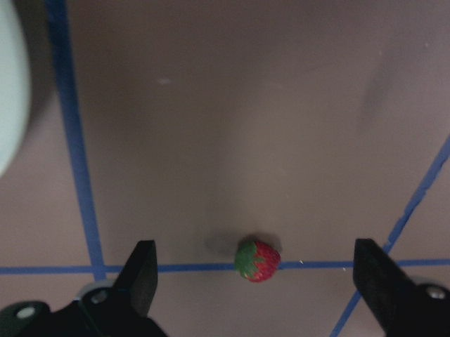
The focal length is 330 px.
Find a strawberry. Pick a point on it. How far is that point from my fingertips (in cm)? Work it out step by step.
Where the fingertips would meet: at (254, 247), depth ≈ 15.9 cm
Strawberry: at (256, 261), depth ≈ 23.9 cm
Ahead = object depth − fingertip depth = 23.9 − 15.9 = 8.0 cm
Right of the fingertips ≈ 0.8 cm
Down from the fingertips ≈ 3.0 cm
Straight-line distance = √(ahead² + right² + down²) = √(8.0² + 0.8² + 3.0²) = 8.6 cm
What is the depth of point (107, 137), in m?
0.191
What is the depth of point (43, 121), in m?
0.180
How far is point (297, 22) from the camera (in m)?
0.164
